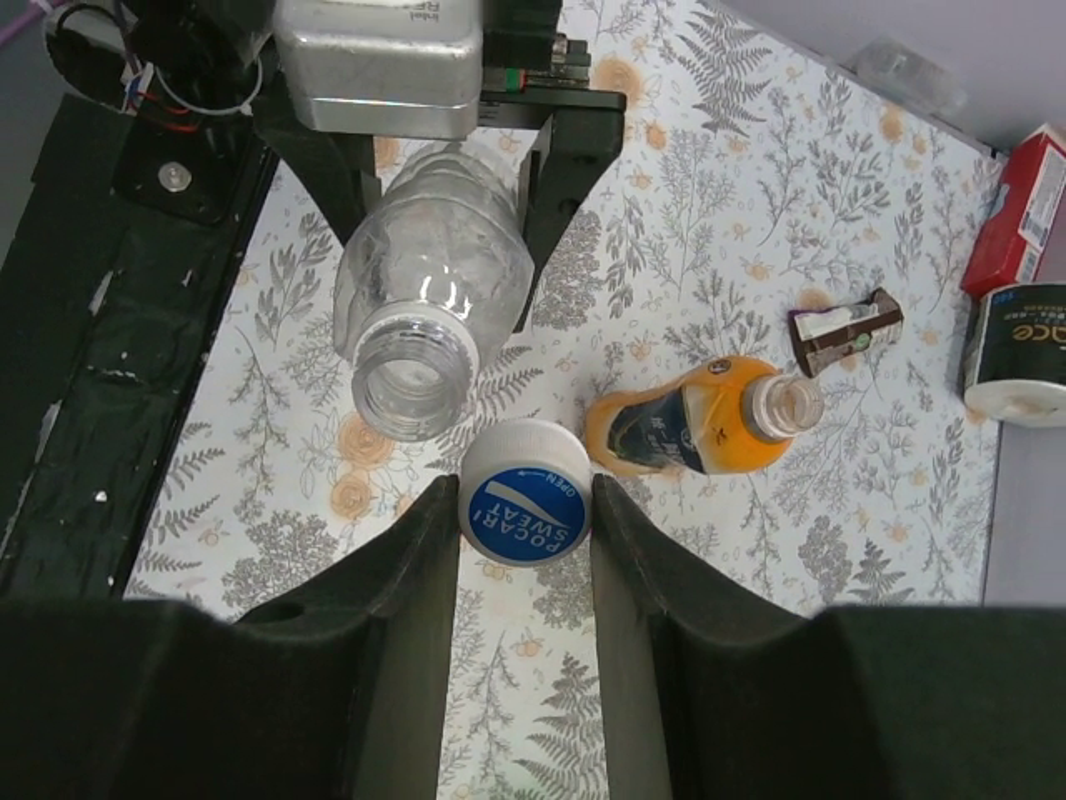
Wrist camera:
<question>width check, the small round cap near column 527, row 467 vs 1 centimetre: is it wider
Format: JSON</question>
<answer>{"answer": true}</answer>
